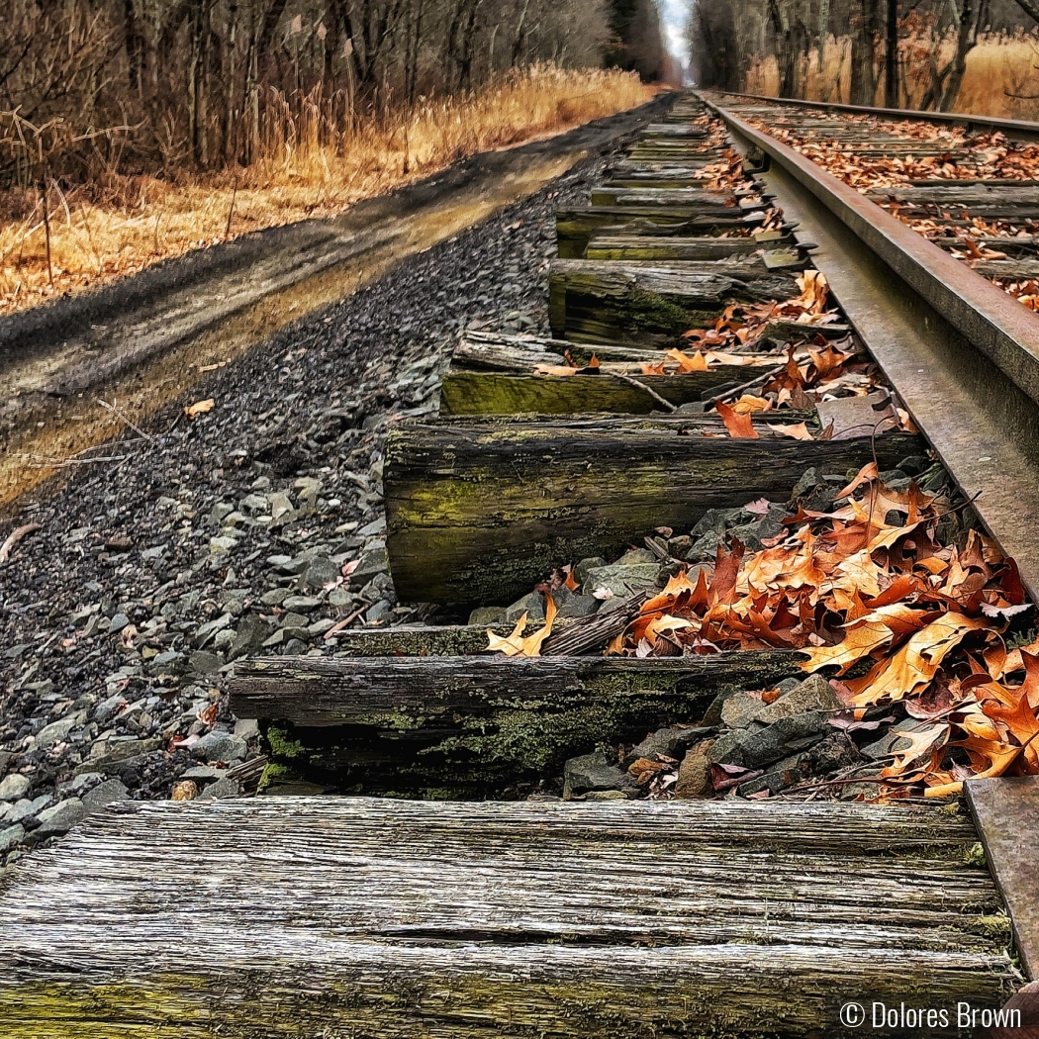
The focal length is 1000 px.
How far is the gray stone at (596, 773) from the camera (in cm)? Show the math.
Edges: (563, 790), (639, 788)
Actual size ≈ 10.0 cm
Size in pixels = √((639 − 563)² + (790 − 788)²) = 76 px
Depth = focal length × actual size ÷ size in pixels = 1000 × 10.0 ÷ 76 = 131.6 cm
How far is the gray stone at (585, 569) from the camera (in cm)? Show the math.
Edges: (575, 582), (602, 557)
Actual size ≈ 6.8 cm
Size in pixels = √((602 − 575)² + (582 − 557)²) = 37 px
Depth = focal length × actual size ÷ size in pixels = 1000 × 6.8 ÷ 37 = 183.8 cm
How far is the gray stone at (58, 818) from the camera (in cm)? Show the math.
Edges: (32, 835), (84, 804)
Actual size ≈ 13.2 cm
Size in pixels = √((84 − 32)² + (835 − 804)²) = 61 px
Depth = focal length × actual size ÷ size in pixels = 1000 × 13.2 ÷ 61 = 216.4 cm
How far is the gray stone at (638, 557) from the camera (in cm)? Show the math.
Edges: (614, 561), (658, 558)
Actual size ≈ 8.1 cm
Size in pixels = √((658 − 614)² + (561 − 558)²) = 44 px
Depth = focal length × actual size ÷ size in pixels = 1000 × 8.1 ÷ 44 = 184.1 cm
